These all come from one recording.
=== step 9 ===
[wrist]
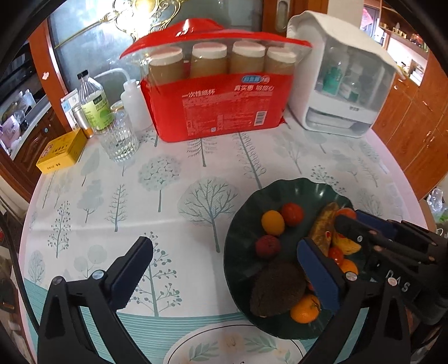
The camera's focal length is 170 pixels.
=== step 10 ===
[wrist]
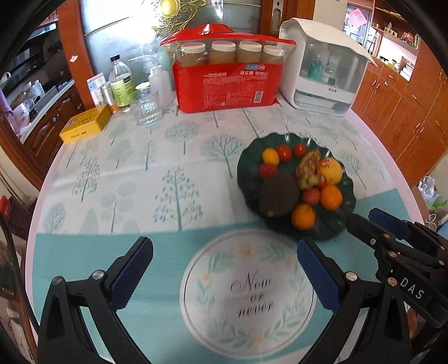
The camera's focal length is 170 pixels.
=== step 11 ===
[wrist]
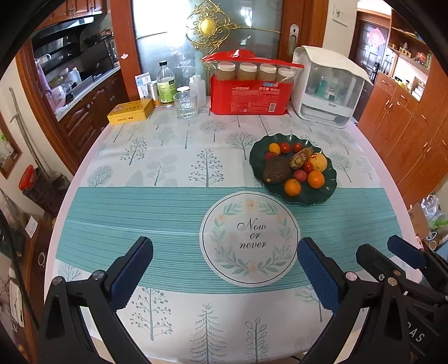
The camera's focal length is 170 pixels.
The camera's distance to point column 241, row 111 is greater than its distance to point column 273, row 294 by 12 inches.
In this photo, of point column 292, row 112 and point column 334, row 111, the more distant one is point column 292, row 112.
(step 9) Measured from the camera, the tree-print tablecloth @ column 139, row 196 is 11 inches away.
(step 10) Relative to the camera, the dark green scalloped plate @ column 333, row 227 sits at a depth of 9 inches.
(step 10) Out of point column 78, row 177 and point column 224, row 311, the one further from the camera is point column 78, row 177.
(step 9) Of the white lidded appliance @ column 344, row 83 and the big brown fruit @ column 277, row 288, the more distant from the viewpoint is the white lidded appliance.
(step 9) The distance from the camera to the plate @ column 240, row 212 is 9 inches.
